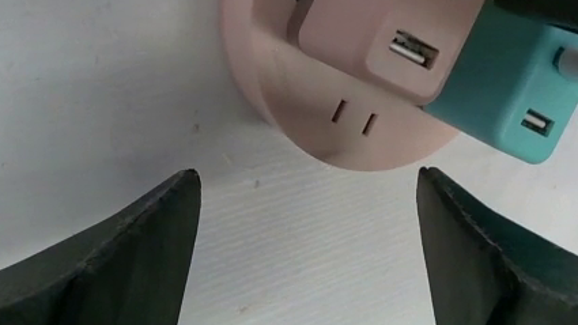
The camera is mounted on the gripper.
- Suppose the frame were flipped horizontally; would the round pink socket @ x=347, y=123 then be leftward of the teal plug @ x=507, y=95?
Options: no | yes
- no
- With a barrier placed midway between the teal plug @ x=507, y=95 and the round pink socket @ x=347, y=123, which side of it in the image, left or right, would the arm reach to grab the teal plug @ x=507, y=95?
Options: left | right
- right
